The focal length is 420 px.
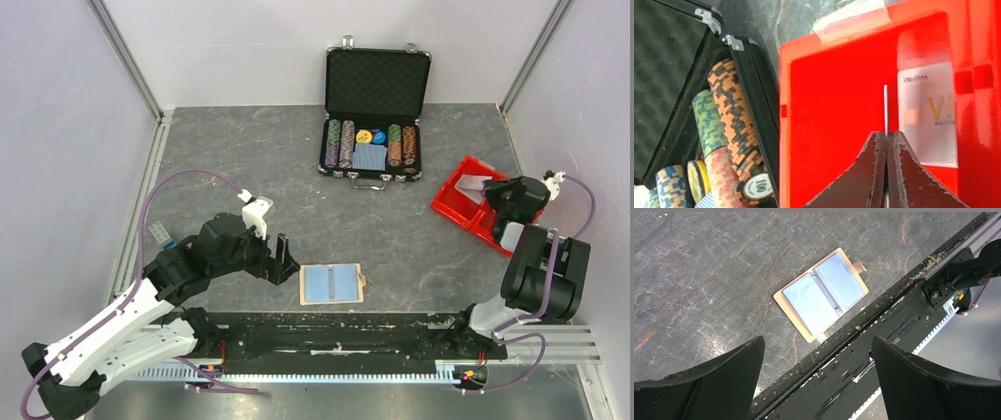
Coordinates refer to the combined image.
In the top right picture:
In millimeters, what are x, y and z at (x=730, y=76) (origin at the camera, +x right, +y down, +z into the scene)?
(-75, -25, 396)

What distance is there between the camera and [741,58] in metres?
0.396

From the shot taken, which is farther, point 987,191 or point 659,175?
point 659,175

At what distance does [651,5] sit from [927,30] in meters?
0.319

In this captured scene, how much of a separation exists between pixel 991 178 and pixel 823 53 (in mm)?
106

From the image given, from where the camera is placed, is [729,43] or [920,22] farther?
[729,43]

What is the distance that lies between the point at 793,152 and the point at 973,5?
0.121 meters

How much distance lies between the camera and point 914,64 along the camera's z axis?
227 mm

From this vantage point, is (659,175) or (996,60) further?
(659,175)

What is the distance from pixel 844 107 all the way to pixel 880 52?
0.043 meters

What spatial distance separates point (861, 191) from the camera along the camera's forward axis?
0.090 metres

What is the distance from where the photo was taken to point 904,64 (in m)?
0.227

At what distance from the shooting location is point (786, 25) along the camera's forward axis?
0.392 m

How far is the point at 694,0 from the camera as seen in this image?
41.8 centimetres

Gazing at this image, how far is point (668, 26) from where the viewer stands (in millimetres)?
428

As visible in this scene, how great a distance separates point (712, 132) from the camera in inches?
16.10

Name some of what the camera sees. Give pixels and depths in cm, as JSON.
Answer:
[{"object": "white card", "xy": [931, 112], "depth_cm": 22.5}]

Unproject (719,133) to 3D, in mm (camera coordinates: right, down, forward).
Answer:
(-86, 26, 405)
